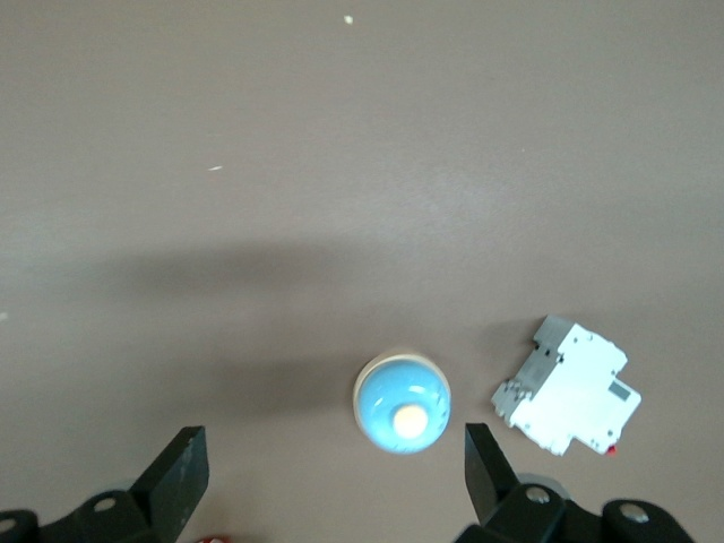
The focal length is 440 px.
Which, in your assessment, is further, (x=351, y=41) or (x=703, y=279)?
(x=703, y=279)

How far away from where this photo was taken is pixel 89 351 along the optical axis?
28.4cm

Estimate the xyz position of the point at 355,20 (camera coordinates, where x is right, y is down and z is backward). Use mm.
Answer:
(-6, -162, -279)

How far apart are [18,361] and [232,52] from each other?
242 mm

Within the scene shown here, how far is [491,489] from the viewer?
0.382 ft

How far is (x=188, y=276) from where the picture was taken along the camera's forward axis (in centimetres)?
28.4

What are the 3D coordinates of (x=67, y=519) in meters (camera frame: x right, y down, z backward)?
(-0.071, 0.059, -0.104)

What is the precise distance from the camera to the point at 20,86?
26.9 centimetres

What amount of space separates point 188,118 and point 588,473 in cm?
36.8

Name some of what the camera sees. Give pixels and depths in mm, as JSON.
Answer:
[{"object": "blue bell", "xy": [404, 404], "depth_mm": 261}, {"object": "white circuit breaker", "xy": [567, 388], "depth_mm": 271}]

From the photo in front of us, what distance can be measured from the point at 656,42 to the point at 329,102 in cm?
22.4

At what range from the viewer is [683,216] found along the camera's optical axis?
302 millimetres

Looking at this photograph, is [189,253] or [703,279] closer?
[189,253]

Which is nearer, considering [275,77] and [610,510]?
[610,510]

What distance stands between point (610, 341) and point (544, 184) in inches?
4.71

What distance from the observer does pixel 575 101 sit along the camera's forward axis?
0.291 meters

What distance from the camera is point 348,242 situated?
0.950 feet

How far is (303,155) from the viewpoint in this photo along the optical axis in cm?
28.3
